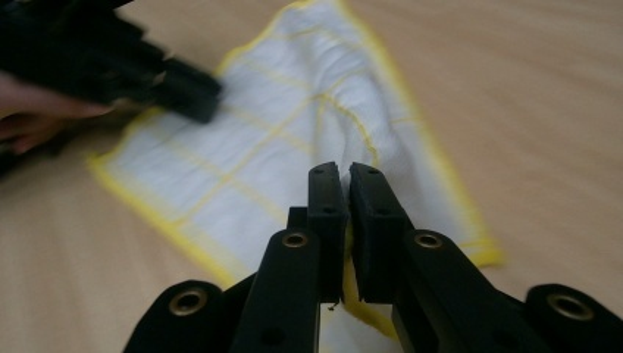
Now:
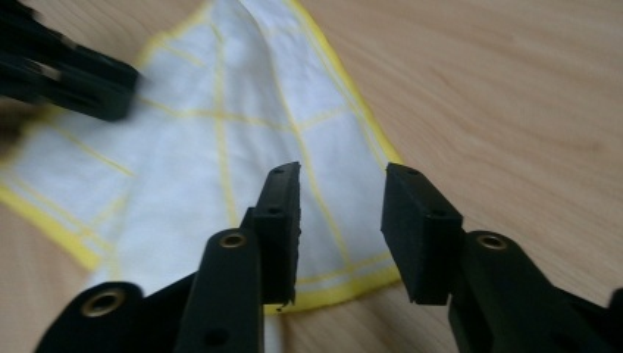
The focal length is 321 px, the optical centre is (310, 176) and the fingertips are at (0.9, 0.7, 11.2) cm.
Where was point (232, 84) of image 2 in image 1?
[302, 94]
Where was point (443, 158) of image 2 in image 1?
[503, 174]
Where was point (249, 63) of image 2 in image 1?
[316, 75]
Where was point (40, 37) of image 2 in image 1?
[150, 50]
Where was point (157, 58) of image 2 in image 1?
[235, 69]
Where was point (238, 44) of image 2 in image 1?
[305, 57]
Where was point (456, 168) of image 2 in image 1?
[518, 185]
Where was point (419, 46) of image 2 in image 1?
[478, 67]
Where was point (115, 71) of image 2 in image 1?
[204, 81]
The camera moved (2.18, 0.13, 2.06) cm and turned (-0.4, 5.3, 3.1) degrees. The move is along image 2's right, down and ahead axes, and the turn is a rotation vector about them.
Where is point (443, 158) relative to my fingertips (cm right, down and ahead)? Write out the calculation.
Same point in image 1: (503, 174)
Lens distortion: small, but the shift is too small to rely on once the turn is undone
Depth by eye ≈ 16.4 cm
Right of the camera = (x − centre x) × depth / focal length = (443 − 310) × 16.4 / 321 = 6.8 cm
Down from the camera = (y − centre y) × depth / focal length = (158 − 176) × 16.4 / 321 = -0.9 cm
From the fingertips = (right, down, depth) − fingertips = (6.8, -0.9, 16.4) − (0.9, 0.7, 11.2) = (5.9, -1.6, 5.2) cm
Would the fingertips close on that exact spot? no
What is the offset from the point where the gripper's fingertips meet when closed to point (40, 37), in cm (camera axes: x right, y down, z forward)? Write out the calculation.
Same point in image 1: (150, 50)
Lens distortion: small
Corrected for the turn = (150, 50) rotated by (0.4, -5.3, -3.1) degrees = (103, 51)
Disparity in x = 103 − 40 = 63 px
Pixels from centre = 103 − 310 = -207 px
Depth = (focal length × move right − pixels from centre × move ahead) / disparity = (321 × 2.18 − (-207) × 2.06) / 63 = (699.78 − (-426.42)) / 63 = 1126.2 / 63 = 17.9 cm
Right of the camera ≈ -15.3 cm
Down from the camera ≈ -7.8 cm
From the fingertips = (right, down, depth) − fingertips = (-15.3, -7.8, 17.9) − (0.9, 0.7, 11.2) = (-16.2, -8.5, 6.7) cm
Would the fingertips close on that exact spot? no
